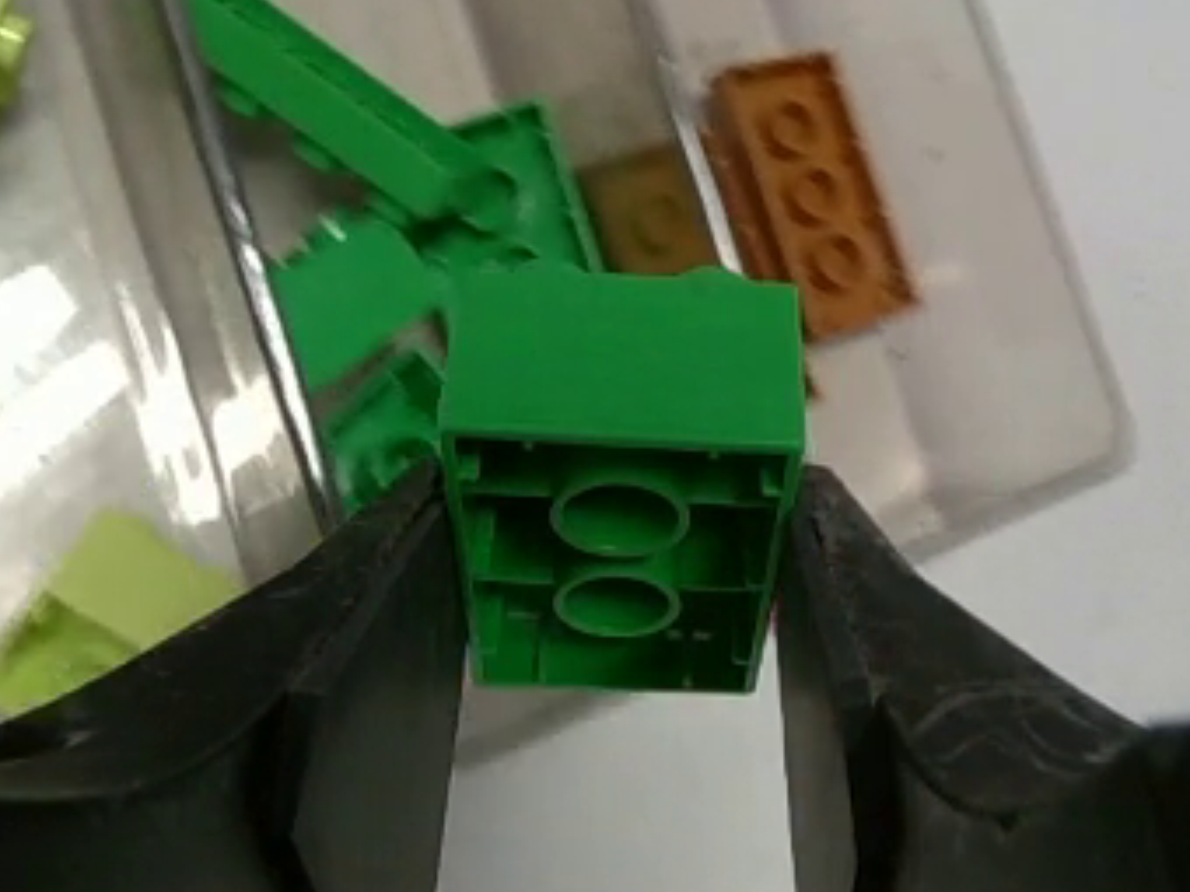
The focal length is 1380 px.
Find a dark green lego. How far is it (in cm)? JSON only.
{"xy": [624, 414], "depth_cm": 11.8}
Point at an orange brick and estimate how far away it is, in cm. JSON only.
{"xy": [789, 138], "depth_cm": 31.4}
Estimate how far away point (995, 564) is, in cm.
32.9
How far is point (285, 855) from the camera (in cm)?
7.7
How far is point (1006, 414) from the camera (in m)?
0.30
